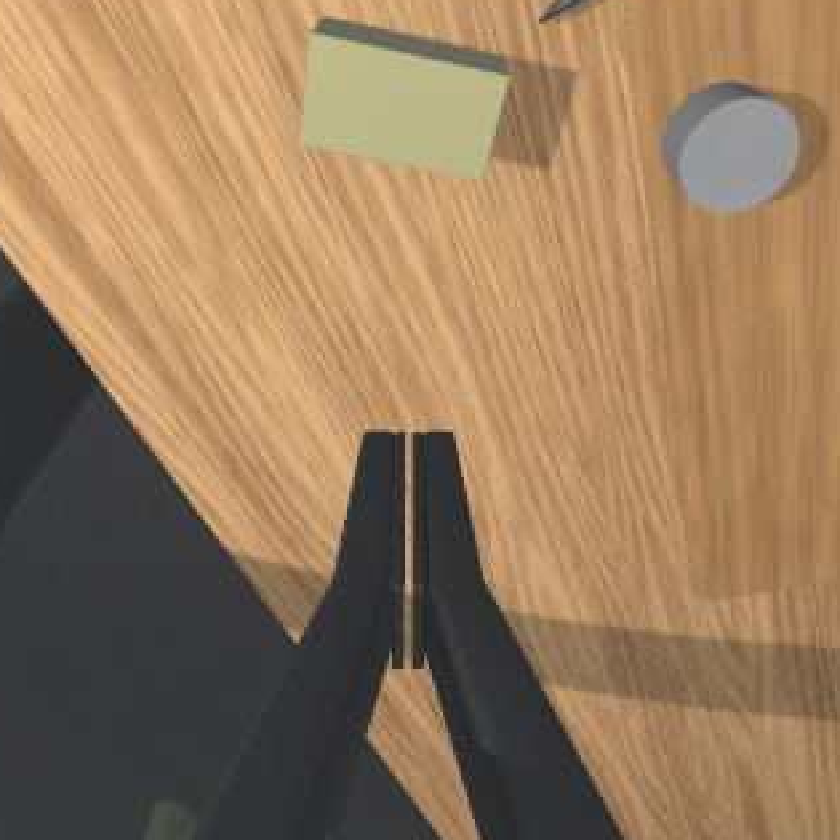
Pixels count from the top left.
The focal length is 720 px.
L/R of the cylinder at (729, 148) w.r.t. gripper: right
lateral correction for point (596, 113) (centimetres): right 7.5
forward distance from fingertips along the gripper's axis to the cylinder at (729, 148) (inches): 6.9
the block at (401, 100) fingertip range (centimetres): 16.9
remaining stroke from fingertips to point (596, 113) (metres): 0.201
